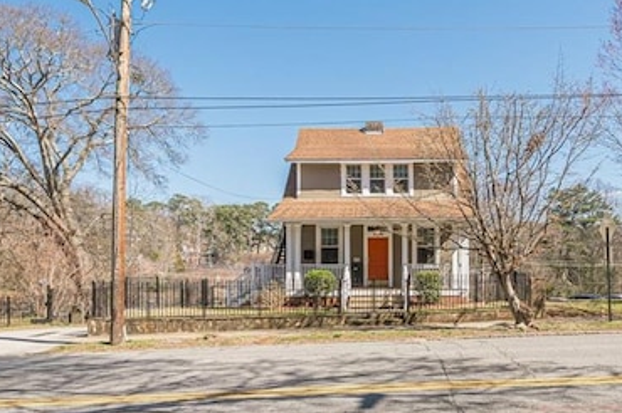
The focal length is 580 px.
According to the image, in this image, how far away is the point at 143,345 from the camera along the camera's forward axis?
14670mm

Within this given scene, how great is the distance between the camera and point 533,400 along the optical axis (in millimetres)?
6662

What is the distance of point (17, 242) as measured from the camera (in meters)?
30.7

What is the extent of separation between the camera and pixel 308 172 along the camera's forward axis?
25.9 meters

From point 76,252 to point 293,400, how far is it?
21.5 meters

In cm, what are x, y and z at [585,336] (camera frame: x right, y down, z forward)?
(641, 305, 1276)

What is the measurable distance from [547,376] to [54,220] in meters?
23.7

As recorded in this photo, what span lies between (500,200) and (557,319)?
448cm

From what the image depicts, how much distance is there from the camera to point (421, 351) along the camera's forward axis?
11.3 metres

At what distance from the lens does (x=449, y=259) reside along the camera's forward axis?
22.3m

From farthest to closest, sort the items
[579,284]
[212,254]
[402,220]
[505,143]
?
1. [212,254]
2. [579,284]
3. [402,220]
4. [505,143]

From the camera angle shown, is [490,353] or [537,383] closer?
[537,383]

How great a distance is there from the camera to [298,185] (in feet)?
84.0

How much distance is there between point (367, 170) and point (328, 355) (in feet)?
47.4

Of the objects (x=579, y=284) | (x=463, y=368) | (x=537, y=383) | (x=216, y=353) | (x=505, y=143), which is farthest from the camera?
(x=579, y=284)

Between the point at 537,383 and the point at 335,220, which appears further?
the point at 335,220

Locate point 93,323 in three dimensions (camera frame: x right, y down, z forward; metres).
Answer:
(-6.12, 3.35, 17.46)

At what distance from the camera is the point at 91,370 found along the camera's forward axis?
11028 mm

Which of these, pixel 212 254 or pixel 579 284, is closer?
pixel 579 284

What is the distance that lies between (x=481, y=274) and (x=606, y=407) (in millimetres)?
12967

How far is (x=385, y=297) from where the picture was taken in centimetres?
1993

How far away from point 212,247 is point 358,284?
5624cm

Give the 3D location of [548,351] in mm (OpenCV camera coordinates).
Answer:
(4469, 2737, 10357)
